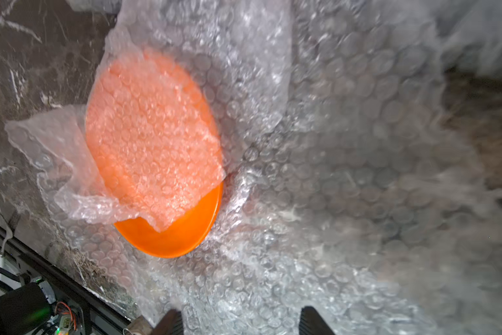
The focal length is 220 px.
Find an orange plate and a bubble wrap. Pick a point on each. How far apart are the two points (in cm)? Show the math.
Orange plate: pixel (168, 244), depth ~ 18.6 cm
Bubble wrap: pixel (362, 226), depth ~ 12.9 cm
Gap in the image plane ~ 13.4 cm
Depth gap = 18.6 - 12.9 = 5.7 cm
Total distance = sqrt(gap in the image plane**2 + depth gap**2) = sqrt(13.4**2 + 5.7**2) = 14.6 cm
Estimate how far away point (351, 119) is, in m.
0.12
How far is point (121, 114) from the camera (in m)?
0.18
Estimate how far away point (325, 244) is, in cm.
14.1
